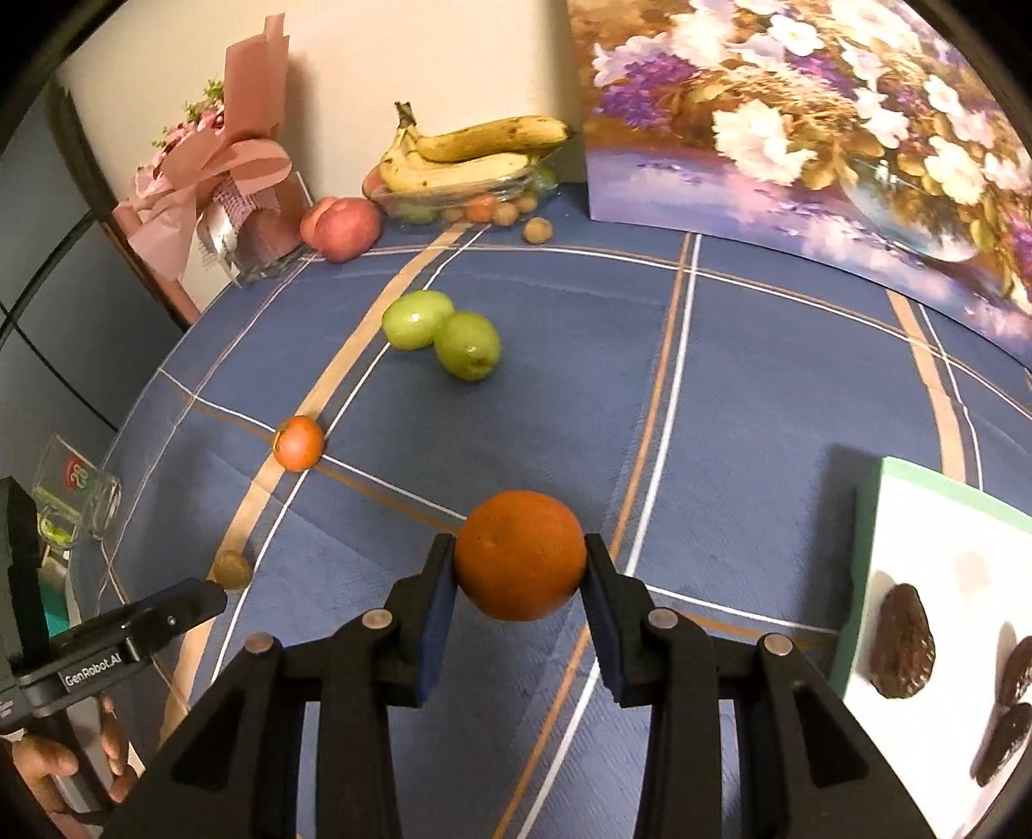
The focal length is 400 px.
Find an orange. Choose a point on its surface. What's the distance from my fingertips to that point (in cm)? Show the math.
Where the fingertips would meet: pixel (517, 551), depth ~ 12.9 cm
Orange: pixel (521, 554), depth ~ 9.9 cm
Forward = object depth - fingertip depth = 9.9 - 12.9 = -3.0 cm
Right of the fingertips ~ 0.1 cm
Down from the fingertips ~ -0.8 cm
Straight-line distance = sqrt(forward**2 + right**2 + down**2) = sqrt((-3.0)**2 + 0.1**2 + (-0.8)**2) = 3.1 cm
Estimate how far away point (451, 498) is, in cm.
20.2
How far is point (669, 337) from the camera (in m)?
0.226
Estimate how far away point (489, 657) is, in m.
0.156
